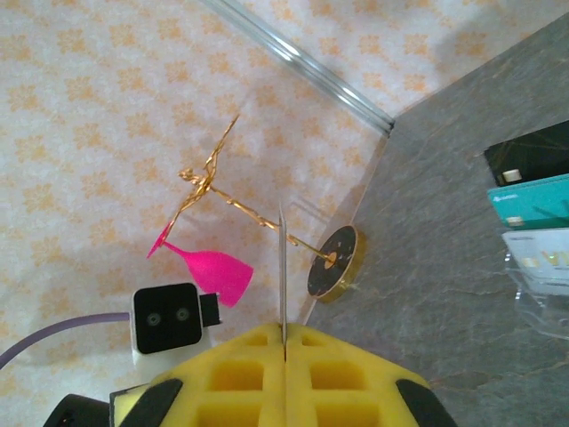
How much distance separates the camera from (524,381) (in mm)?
272

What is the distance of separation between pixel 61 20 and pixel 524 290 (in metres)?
0.854

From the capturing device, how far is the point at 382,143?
84.9 centimetres

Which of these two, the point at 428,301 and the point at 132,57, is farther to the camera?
the point at 132,57

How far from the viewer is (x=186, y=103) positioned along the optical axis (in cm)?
72.3

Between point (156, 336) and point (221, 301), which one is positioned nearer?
point (156, 336)

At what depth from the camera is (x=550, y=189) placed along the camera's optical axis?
0.235 m

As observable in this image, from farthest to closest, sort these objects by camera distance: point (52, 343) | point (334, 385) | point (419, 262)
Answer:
1. point (52, 343)
2. point (419, 262)
3. point (334, 385)

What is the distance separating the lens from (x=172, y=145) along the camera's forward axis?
703 millimetres

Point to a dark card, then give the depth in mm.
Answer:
[537,158], 246 mm

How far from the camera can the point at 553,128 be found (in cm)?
23.0

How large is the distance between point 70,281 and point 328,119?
24.90 inches

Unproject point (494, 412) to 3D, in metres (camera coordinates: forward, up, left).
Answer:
(0.278, -0.163, -0.167)

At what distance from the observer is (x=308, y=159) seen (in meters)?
0.803

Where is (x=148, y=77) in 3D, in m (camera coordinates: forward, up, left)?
(0.704, 0.270, 0.284)

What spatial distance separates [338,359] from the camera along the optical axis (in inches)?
2.78

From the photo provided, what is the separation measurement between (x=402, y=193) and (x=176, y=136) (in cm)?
45.5

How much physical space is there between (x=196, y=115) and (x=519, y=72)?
0.572 metres
